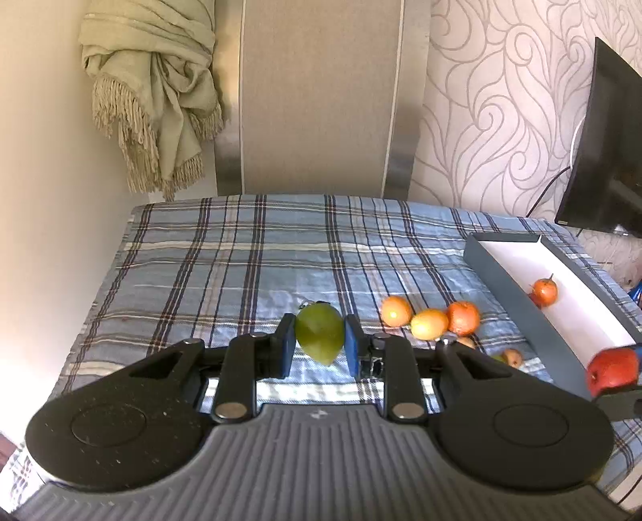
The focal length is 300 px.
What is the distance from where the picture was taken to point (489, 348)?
0.267 m

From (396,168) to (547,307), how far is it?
379mm

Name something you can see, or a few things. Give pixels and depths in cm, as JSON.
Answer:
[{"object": "plaid cloth", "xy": [225, 257], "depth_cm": 37.7}, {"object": "green fruit", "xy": [320, 338], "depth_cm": 13.6}]

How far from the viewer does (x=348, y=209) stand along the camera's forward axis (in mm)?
463

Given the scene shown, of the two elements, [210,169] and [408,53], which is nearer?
[408,53]

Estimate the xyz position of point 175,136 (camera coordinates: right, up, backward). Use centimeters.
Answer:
(-22.7, 18.2, -40.7)

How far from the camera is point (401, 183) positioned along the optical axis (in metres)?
0.580

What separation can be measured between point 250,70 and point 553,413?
578 mm

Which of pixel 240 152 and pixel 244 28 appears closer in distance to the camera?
pixel 244 28

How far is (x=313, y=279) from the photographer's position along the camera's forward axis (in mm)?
353

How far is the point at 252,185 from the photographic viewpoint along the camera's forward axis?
0.580 m

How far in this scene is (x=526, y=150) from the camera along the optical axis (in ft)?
1.941

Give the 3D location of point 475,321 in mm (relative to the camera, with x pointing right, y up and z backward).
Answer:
(160, -71, -275)

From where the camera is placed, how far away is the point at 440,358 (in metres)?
0.087

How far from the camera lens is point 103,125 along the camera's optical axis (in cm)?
32.5

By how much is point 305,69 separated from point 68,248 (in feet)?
1.575

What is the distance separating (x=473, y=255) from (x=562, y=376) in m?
0.215

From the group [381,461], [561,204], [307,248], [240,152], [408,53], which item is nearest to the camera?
[381,461]
